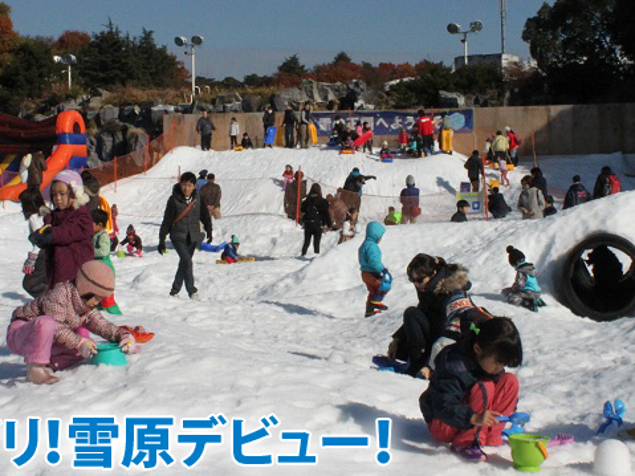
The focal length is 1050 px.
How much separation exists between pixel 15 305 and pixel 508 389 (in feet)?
24.4

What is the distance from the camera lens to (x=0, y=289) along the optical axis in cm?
1266

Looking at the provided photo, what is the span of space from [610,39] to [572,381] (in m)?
30.0

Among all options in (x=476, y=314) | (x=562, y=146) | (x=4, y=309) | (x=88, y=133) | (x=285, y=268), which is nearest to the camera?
(x=476, y=314)

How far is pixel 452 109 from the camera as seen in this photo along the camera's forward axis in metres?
30.0

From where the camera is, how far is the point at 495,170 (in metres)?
26.8

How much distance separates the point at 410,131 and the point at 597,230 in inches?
736

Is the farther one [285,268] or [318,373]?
[285,268]

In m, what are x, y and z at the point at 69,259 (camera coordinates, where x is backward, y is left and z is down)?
(-7.82, 1.84, 0.16)

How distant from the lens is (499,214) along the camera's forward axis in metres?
20.5

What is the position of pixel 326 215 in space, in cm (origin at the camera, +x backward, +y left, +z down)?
(-2004, -18, -43)

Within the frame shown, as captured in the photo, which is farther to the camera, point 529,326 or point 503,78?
point 503,78

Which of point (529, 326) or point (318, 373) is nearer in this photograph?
point (318, 373)

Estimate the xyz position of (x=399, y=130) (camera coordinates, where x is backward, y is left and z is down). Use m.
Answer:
(-30.57, -2.40, -3.13)

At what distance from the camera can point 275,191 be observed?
2571 centimetres

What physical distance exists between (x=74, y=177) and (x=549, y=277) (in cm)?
626

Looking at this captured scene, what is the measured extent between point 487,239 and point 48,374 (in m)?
8.42

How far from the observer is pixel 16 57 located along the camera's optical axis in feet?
167

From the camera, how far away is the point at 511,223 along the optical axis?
46.1 feet

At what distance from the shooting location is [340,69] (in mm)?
59432

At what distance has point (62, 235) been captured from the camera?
7737 millimetres

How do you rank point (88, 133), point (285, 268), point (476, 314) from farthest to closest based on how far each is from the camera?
point (88, 133) > point (285, 268) > point (476, 314)

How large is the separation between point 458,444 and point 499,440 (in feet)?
0.76
